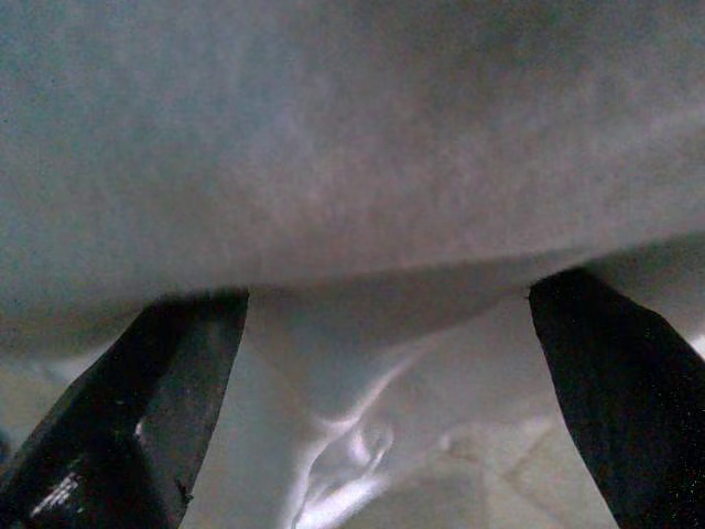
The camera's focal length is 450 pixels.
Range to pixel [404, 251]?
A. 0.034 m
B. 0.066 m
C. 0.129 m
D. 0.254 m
B
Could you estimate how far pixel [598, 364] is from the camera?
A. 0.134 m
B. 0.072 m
B
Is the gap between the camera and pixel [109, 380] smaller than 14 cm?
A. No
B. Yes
B
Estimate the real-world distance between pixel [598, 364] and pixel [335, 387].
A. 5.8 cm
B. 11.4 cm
A
